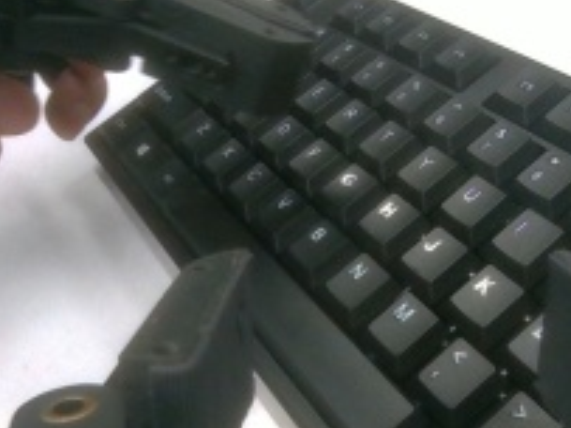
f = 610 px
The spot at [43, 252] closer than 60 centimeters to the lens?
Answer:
Yes
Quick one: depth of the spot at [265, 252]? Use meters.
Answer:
0.181 meters
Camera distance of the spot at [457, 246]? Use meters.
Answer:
0.155 meters
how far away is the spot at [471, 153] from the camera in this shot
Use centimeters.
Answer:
17.3 centimeters
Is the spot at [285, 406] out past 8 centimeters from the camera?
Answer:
Yes
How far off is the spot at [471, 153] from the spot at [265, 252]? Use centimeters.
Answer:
6.6 centimeters
